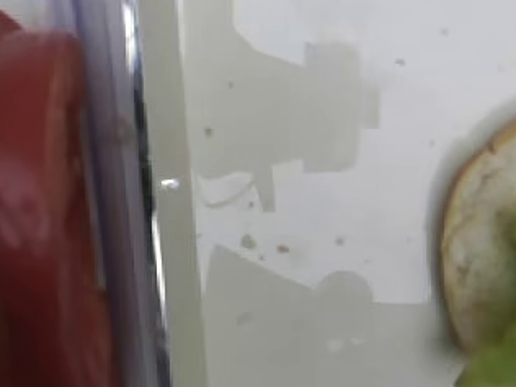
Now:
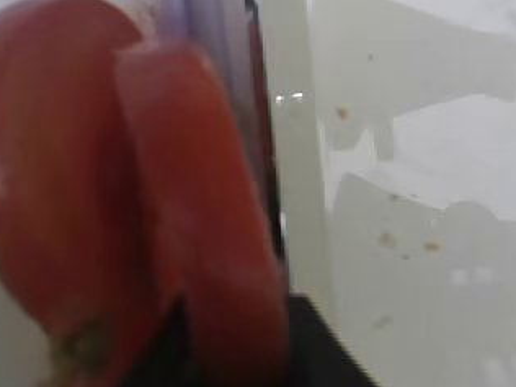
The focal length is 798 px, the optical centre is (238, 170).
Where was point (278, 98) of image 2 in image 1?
[154, 117]
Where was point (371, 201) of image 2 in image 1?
[232, 208]
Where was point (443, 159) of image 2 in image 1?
[290, 172]
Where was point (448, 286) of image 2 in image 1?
[296, 284]
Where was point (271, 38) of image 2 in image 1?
[150, 65]
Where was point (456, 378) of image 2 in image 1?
[304, 367]
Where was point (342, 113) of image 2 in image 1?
[208, 132]
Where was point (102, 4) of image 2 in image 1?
[8, 18]
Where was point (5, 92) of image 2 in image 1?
out of view
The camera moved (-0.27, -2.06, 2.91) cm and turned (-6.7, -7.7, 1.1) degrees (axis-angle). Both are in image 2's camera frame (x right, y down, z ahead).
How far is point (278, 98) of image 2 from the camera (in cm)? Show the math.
Same point in image 1: (154, 117)
Lens distortion: small
Without the rotation = (154, 117) rotated by (6.7, 7.7, -1.1) degrees = (259, 23)
Shift in y = 23 - 98 = -75 px
Pixels from centre = 23 - 170 = -147 px
Depth = (focal length × move down - pixels from centre × move ahead) / shift = (798 × (-2.06) - (-147) × 2.91) / (-75) = (-1643.88 - (-427.77)) / (-75) = -1216.11 / (-75) = 16.2 cm
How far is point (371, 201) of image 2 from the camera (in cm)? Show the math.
Same point in image 1: (232, 208)
Lens distortion: small
Without the rotation = (232, 208) rotated by (6.7, 7.7, -1.1) degrees = (340, 113)
Shift in y = 113 - 201 = -88 px
Pixels from centre = 113 - 170 = -57 px
Depth = (focal length × move down - pixels from centre × move ahead) / shift = (798 × (-2.06) - (-57) × 2.91) / (-88) = (-1643.88 - (-165.87)) / (-88) = -1478.01 / (-88) = 16.8 cm
